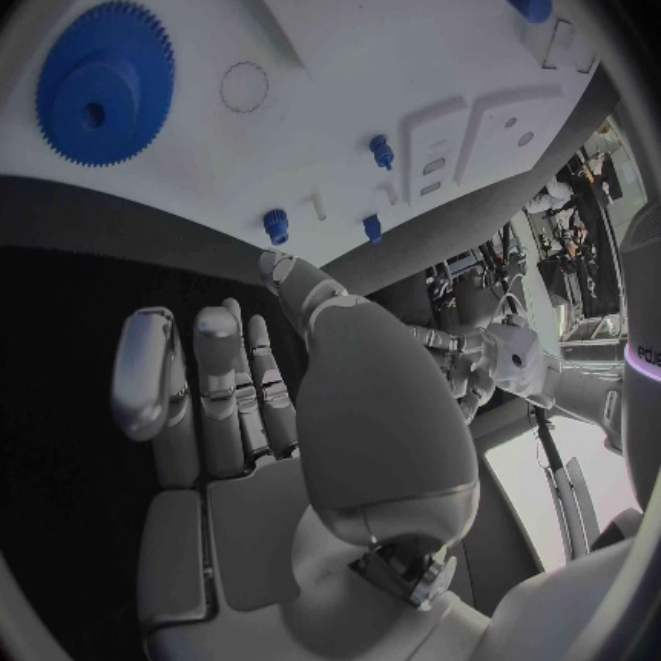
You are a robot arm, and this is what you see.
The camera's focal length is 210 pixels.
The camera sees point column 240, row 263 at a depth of 216 mm.
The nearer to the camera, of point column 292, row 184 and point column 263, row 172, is point column 263, row 172.
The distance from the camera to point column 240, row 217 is 143 mm.
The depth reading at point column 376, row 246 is 333 mm.
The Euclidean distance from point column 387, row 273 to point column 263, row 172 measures 472 mm.
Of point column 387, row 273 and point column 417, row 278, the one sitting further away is point column 417, row 278.
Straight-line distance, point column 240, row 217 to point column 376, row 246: 245 mm.
